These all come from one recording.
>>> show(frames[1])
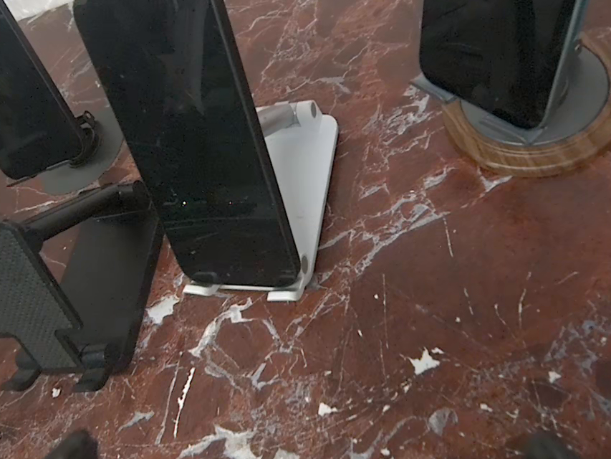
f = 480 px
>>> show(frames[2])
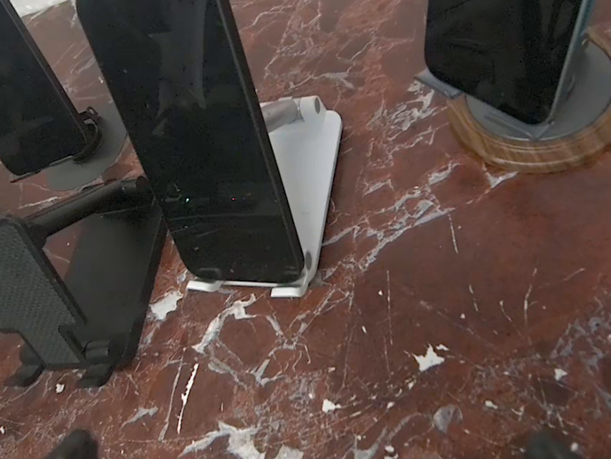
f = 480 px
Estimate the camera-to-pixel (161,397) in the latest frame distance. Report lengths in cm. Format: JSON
{"result_cm": 26.9}

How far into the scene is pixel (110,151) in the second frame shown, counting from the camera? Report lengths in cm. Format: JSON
{"result_cm": 38.9}

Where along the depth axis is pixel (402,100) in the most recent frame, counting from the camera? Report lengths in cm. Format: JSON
{"result_cm": 29.6}

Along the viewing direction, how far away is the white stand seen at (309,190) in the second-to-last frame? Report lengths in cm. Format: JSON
{"result_cm": 28.1}

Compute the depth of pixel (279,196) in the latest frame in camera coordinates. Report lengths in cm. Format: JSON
{"result_cm": 21.9}

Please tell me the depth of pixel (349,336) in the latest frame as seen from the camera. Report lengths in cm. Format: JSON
{"result_cm": 24.3}

